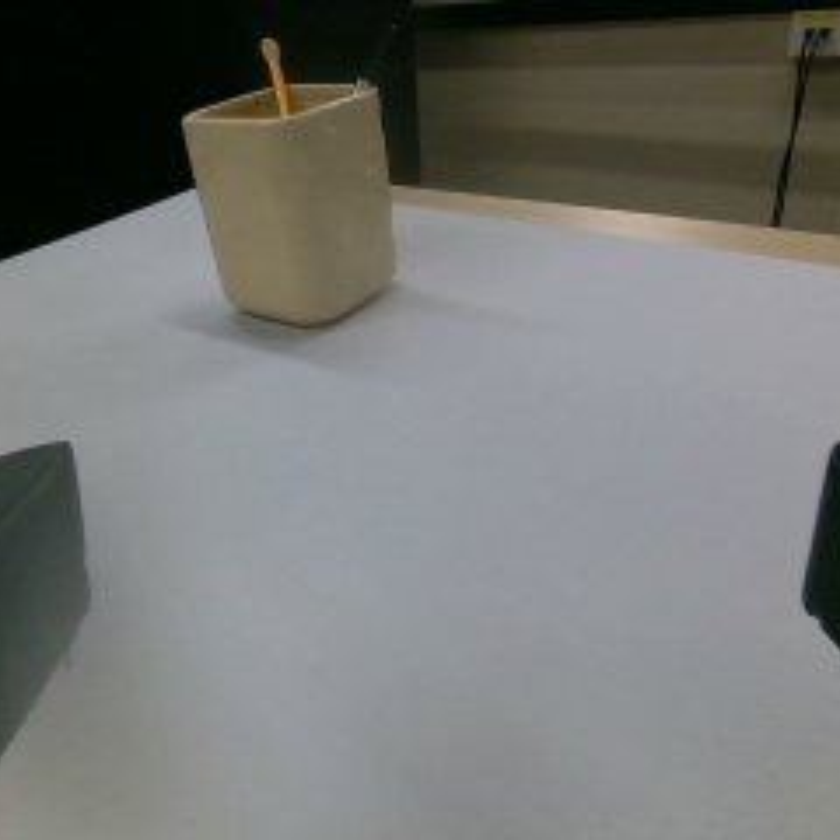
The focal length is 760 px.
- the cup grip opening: 9.8cm
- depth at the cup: 36.7cm
